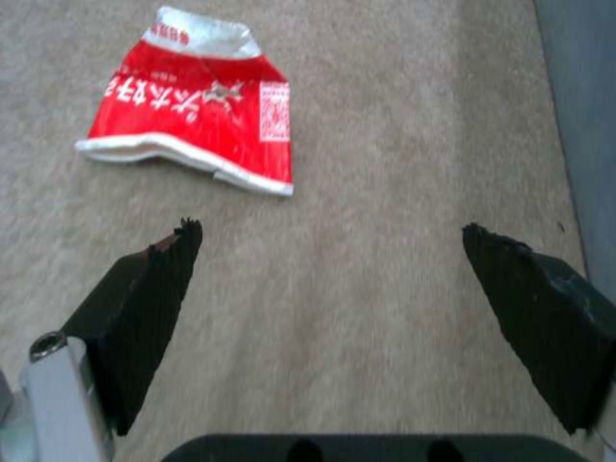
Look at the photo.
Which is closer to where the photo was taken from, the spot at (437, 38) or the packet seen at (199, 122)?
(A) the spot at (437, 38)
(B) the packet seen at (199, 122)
(B)
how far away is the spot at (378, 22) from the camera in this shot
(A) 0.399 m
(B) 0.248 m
(A)
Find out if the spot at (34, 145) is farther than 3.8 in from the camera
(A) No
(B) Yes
(B)
